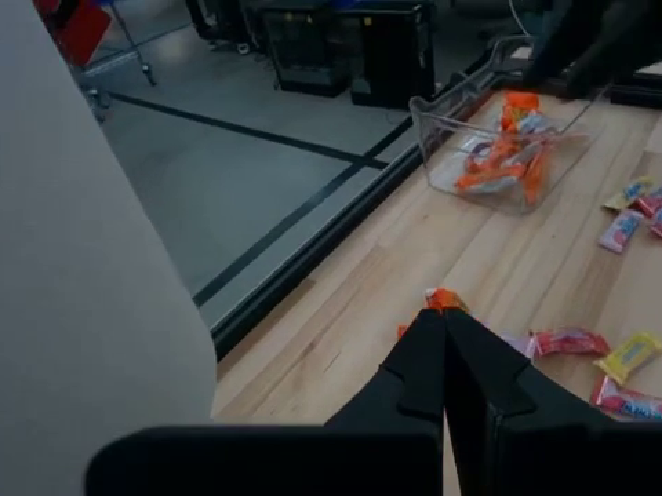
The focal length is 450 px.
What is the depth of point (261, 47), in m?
3.54
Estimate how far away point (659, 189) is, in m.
0.49
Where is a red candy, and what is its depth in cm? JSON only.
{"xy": [570, 339], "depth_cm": 36.3}
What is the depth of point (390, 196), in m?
0.56
